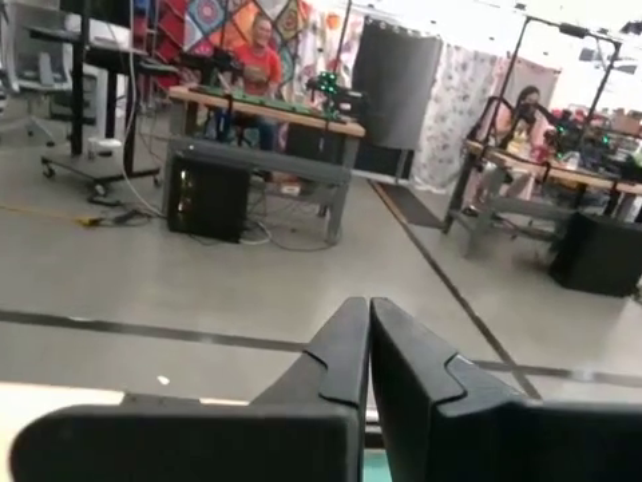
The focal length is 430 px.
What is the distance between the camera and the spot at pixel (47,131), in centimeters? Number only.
399.7
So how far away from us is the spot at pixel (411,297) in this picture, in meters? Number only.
2.688
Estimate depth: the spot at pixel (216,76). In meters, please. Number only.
3.026
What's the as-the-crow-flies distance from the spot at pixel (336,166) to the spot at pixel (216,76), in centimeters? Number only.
103.9
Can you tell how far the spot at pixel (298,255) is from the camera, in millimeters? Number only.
2958
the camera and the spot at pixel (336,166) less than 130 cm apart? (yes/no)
no
